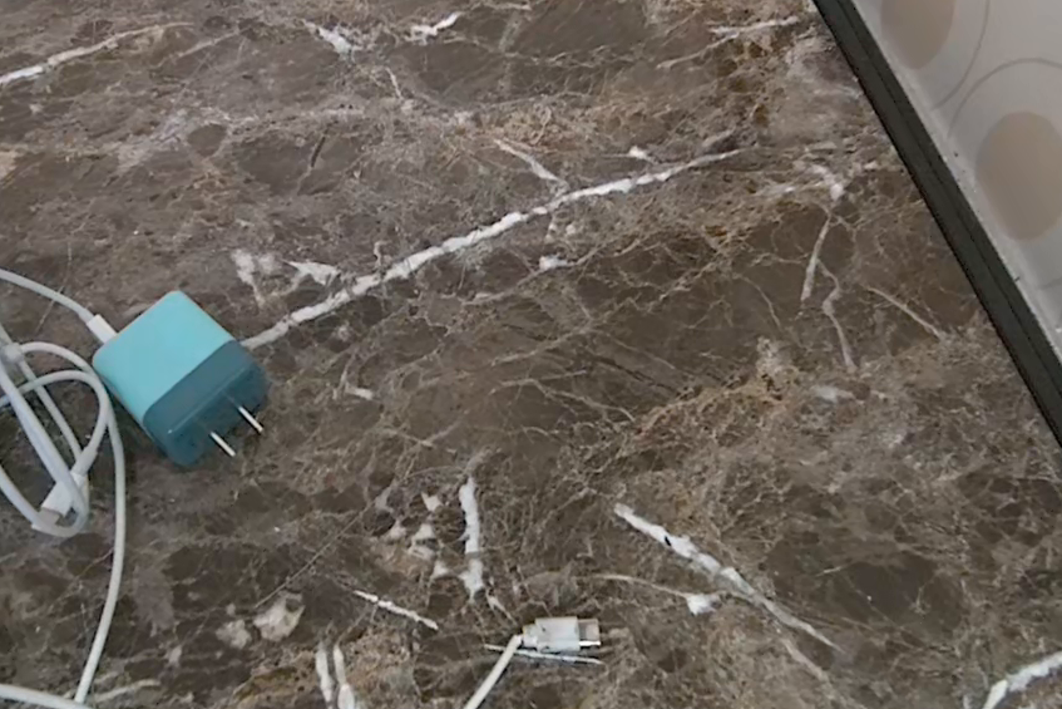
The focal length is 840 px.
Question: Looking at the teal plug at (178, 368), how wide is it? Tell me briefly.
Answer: Side to side, the width of the teal plug at (178, 368) is about 0.051 m.

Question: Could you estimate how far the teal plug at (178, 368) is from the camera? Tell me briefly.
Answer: The distance from the camera to the teal plug at (178, 368) is 0.293 m.

